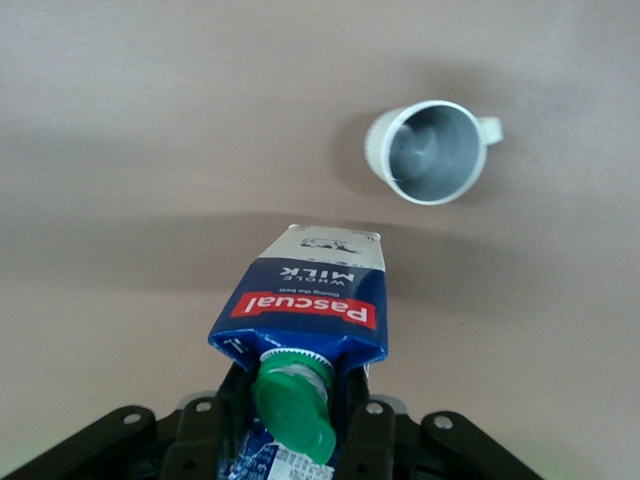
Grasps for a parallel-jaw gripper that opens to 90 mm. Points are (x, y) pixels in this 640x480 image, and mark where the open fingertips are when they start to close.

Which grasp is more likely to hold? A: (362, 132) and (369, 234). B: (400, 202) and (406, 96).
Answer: B

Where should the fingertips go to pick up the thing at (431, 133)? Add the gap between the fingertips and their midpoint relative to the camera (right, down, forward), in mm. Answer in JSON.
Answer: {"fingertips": [[406, 202], [408, 96]], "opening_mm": 90, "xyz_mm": [74, -81, 337]}

